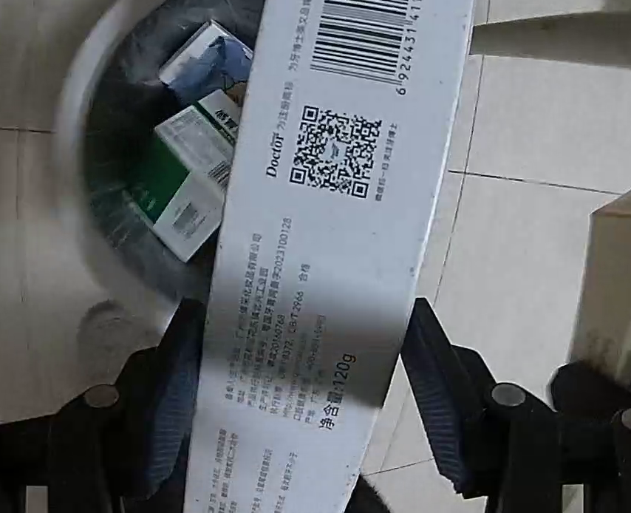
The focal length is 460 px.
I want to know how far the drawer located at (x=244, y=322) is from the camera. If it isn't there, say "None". None
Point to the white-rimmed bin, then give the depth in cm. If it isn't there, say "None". (x=75, y=100), 24.0 centimeters
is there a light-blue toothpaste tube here nope
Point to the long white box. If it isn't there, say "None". (x=335, y=205)
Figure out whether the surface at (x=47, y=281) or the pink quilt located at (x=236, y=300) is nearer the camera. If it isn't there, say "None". None
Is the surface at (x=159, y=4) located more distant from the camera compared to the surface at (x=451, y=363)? yep
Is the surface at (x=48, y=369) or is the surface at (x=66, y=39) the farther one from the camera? the surface at (x=48, y=369)
